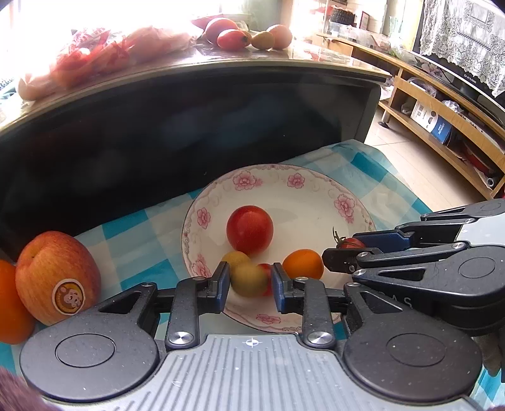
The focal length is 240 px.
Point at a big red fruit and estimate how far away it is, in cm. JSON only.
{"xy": [249, 230], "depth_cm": 19.0}
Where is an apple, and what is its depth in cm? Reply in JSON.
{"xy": [57, 277], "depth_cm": 11.4}
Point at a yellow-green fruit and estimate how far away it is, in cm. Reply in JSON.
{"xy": [248, 280], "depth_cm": 15.3}
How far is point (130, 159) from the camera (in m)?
0.203
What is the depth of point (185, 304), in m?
0.081
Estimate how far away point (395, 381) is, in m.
0.039
